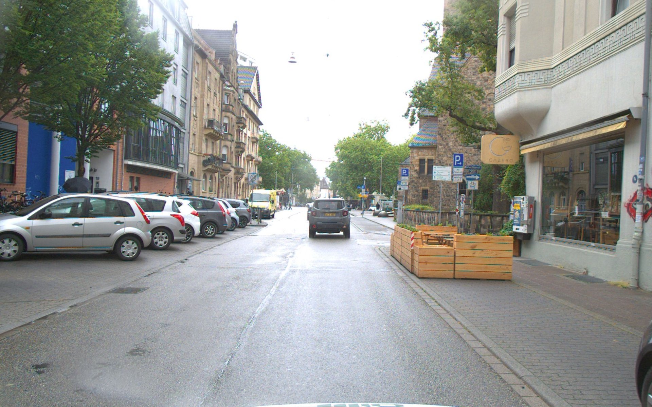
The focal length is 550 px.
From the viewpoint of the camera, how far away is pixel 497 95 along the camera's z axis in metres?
17.5

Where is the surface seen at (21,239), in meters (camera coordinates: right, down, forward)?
(-6.71, 0.82, 11.87)

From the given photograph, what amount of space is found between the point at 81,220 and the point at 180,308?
5.67 m

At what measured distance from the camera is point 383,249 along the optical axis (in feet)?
60.6

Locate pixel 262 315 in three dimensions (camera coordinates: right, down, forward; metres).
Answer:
(-0.95, 1.52, 7.57)

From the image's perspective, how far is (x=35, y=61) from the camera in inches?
616

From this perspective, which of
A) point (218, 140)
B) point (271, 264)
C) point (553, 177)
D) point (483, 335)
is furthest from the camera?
point (218, 140)

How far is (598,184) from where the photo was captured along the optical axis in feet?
58.3

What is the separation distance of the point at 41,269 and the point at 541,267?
458 inches

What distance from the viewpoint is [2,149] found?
24077mm

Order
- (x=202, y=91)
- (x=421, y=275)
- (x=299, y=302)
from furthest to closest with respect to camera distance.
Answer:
1. (x=202, y=91)
2. (x=421, y=275)
3. (x=299, y=302)

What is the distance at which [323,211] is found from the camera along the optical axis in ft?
75.0

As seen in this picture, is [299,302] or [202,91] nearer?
[299,302]

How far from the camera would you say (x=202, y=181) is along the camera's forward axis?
59.0 metres

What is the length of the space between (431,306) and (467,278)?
3335 millimetres

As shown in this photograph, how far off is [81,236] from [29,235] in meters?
1.04

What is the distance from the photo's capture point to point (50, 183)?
28.9 meters

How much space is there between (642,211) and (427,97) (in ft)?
73.1

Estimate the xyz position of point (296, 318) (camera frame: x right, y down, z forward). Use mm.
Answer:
(-460, 1513, 7343)

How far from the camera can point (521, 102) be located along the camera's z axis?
1564 centimetres

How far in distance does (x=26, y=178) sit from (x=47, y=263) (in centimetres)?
1549

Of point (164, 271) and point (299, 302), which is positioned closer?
point (299, 302)

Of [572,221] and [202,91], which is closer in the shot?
[572,221]
